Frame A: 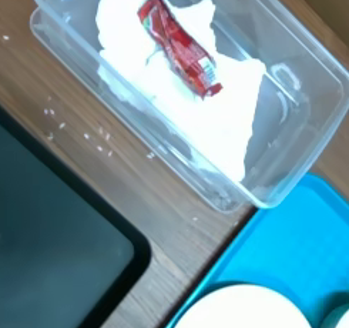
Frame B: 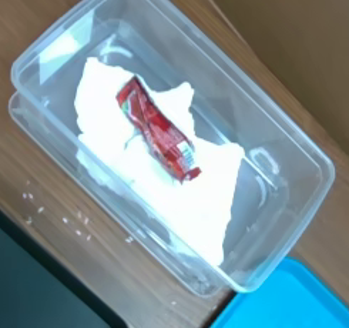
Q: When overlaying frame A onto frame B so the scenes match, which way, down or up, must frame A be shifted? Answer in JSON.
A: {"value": "down"}
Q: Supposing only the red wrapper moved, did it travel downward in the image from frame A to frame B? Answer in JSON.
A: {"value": "yes"}
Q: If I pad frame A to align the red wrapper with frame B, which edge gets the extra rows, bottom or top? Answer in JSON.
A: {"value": "top"}
